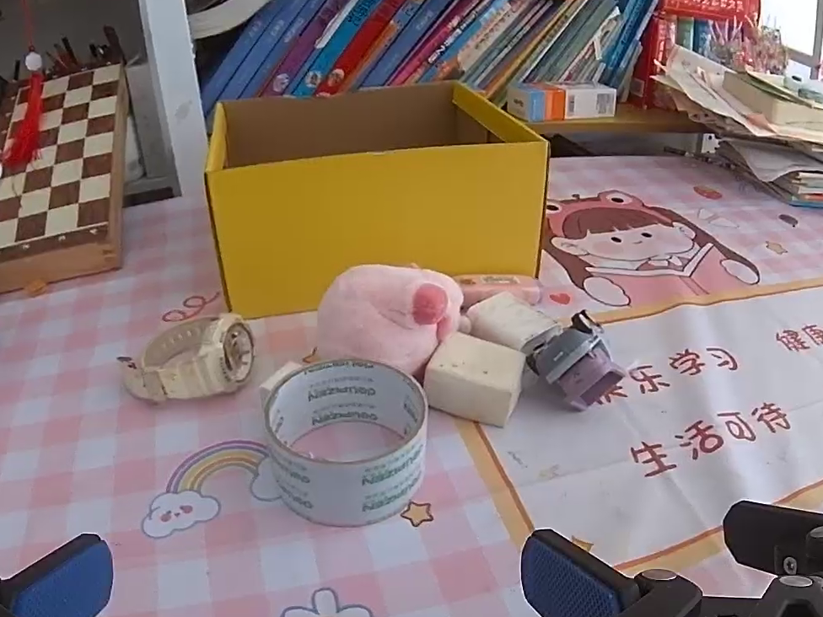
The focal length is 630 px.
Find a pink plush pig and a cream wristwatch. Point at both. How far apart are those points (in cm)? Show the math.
Pink plush pig: at (389, 315), depth ≈ 34.0 cm
Cream wristwatch: at (207, 356), depth ≈ 37.1 cm
Gap across the image ≈ 10.7 cm
Depth gap = 37.1 - 34.0 = 3.1 cm
Straight-line distance = sqrt(gap across the image^2 + depth gap^2) = sqrt(10.7^2 + 3.1^2) = 11.1 cm
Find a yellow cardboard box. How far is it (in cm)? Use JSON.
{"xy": [408, 174], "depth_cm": 40.5}
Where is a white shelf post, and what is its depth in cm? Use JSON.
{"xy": [169, 45], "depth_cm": 57.5}
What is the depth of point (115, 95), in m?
0.60
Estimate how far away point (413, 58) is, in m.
0.70
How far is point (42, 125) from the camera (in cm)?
58.6
